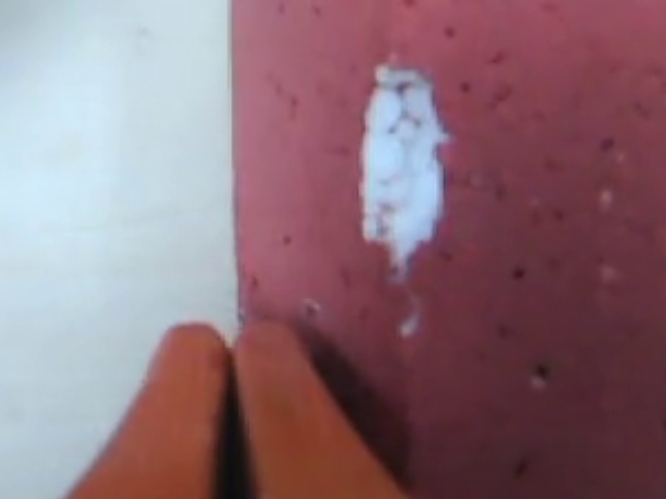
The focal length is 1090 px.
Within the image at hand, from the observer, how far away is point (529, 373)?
0.355 feet

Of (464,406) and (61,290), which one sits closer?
(464,406)

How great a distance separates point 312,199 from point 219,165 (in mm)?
29

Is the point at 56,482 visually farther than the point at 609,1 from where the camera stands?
Yes

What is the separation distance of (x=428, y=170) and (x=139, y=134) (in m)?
0.050

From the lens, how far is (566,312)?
0.359 feet

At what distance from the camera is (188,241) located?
14.4 centimetres

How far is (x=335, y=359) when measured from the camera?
0.116 meters

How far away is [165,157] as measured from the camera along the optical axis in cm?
14.2

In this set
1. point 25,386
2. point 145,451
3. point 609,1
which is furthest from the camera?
point 25,386

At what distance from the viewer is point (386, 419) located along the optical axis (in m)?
0.107

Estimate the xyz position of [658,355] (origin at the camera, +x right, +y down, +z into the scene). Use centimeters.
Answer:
(3.1, 1.0, 11.3)

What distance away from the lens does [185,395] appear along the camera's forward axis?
3.89 inches

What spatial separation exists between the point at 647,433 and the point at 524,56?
0.124ft

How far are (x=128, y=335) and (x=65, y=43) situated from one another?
3.8cm

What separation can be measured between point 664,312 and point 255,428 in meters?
0.044

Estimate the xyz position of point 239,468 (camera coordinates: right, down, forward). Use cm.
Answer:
(-0.9, 2.0, 10.1)

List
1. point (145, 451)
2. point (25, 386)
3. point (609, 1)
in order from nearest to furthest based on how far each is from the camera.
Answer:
point (145, 451) < point (609, 1) < point (25, 386)

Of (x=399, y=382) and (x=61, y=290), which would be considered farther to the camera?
(x=61, y=290)

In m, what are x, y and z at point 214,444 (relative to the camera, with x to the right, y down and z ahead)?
(-0.010, 0.016, 0.094)

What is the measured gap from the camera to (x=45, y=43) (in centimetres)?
13.5

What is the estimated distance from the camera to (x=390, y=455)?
0.107 meters

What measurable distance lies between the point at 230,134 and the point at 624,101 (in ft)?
0.178
